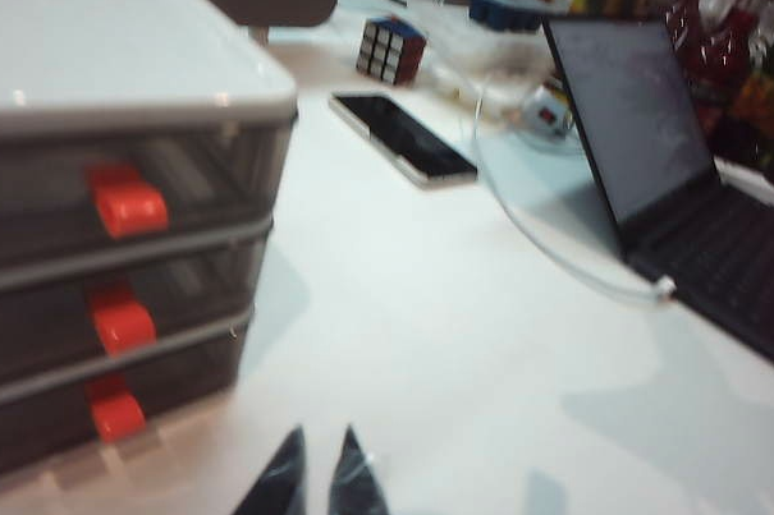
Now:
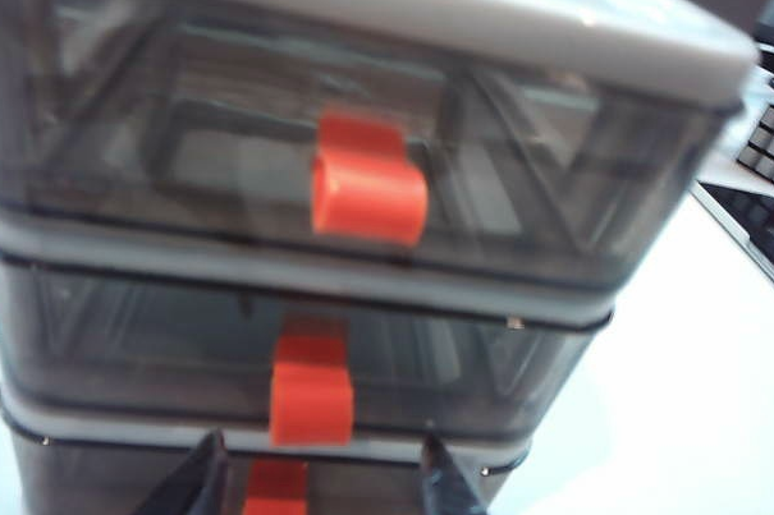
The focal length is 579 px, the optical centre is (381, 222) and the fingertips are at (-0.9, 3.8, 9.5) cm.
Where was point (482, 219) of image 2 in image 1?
[193, 193]
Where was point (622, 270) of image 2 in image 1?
[272, 198]
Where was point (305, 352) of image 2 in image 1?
[109, 302]
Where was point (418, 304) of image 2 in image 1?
[171, 254]
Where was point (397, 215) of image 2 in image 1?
[153, 214]
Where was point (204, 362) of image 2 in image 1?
[47, 331]
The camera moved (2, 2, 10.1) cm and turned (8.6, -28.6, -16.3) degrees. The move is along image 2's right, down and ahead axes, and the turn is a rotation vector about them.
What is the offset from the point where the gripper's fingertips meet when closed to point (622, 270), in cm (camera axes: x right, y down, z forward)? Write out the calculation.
In image 1: (272, 198)
Lens distortion: small
Without the rotation = (272, 198) rotated by (-8.6, 28.6, 16.3) degrees = (564, 299)
Parallax in x = 564 - 622 = -58 px
Pixels from centre = 564 - 381 = 183 px
Depth = (focal length * move right - pixels from centre * move ahead) / parallax = (579 * 2 - 183 * 10.1) / (-58) = (1158 - 1848.3) / (-58) = -690.3 / (-58) = 11.9 cm
Right of the camera = (x - centre x) * depth / focal length = (622 - 381) * 11.9 / 579 = 5.0 cm
Down from the camera = (y - centre y) * depth / focal length = (270 - 222) * 11.9 / 579 = 1.0 cm
From the fingertips = (right, down, depth) - fingertips = (5.0, 1.0, 11.9) - (-0.9, 3.8, 9.5) = (5.9, -2.8, 2.4) cm
Between the fingers? no
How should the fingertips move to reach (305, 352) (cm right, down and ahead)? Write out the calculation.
In image 1: (109, 302)
Lens distortion: small
Without the rotation = (109, 302) rotated by (-8.6, 28.6, 16.3) degrees = (388, 346)
Parallax in x = 388 - 305 = 83 px
Pixels from centre = 388 - 381 = 7 px
Depth = (focal length * move right - pixels from centre * move ahead) / parallax = (579 * 2 - 7 * 10.1) / 83 = (1158 - 70.7) / 83 = 1087.3 / 83 = 13.1 cm
Right of the camera = (x - centre x) * depth / focal length = (305 - 381) * 13.1 / 579 = -1.7 cm
Down from the camera = (y - centre y) * depth / focal length = (352 - 222) * 13.1 / 579 = 2.9 cm
From the fingertips = (right, down, depth) - fingertips = (-1.7, 2.9, 13.1) - (-0.9, 3.8, 9.5) = (-0.8, -0.9, 3.6) cm
Between the fingers? no
